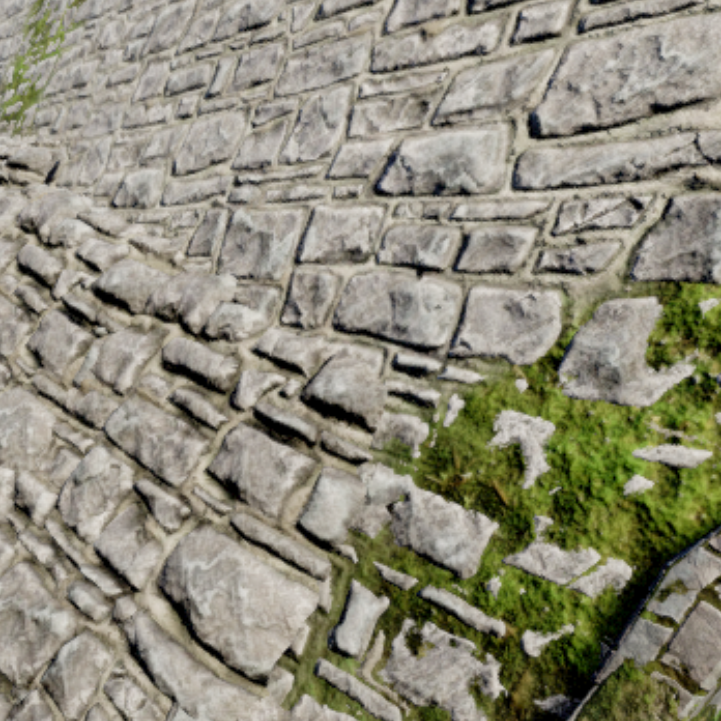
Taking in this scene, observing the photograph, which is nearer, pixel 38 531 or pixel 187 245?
pixel 38 531

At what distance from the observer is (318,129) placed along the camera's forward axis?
196 inches

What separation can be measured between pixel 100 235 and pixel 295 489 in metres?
3.82

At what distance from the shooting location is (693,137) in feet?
10.6

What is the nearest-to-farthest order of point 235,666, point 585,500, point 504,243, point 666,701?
1. point 666,701
2. point 585,500
3. point 235,666
4. point 504,243

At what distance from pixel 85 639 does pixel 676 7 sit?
4400mm

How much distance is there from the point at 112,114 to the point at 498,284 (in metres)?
5.71

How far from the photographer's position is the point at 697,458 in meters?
2.61

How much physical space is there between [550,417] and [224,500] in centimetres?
183

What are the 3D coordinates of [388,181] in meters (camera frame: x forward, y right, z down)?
(4.30, 0.14, -1.03)

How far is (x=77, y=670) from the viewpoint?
344 centimetres

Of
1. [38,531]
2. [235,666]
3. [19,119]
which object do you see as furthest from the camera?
[19,119]

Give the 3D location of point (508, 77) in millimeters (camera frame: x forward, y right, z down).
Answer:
(4045, 767, -1471)

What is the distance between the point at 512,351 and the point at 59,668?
308 centimetres

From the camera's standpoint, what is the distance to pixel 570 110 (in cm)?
368

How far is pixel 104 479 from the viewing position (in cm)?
420

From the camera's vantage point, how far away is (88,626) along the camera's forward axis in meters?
3.65

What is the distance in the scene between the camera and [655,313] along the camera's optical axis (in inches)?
116

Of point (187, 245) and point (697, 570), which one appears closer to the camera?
point (697, 570)

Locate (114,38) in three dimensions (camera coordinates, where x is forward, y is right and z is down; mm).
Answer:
(8302, -2932, -3683)

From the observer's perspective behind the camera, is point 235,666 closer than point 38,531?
Yes

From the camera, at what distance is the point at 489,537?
9.60 feet

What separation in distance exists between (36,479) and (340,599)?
273 cm
